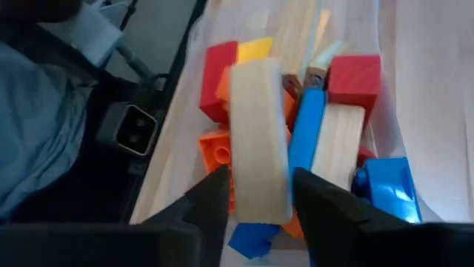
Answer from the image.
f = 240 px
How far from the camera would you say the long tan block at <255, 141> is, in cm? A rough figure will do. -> approx. 11 centimeters
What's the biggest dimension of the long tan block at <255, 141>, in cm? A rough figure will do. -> approx. 8 centimeters
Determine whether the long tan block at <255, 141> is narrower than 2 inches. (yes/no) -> yes
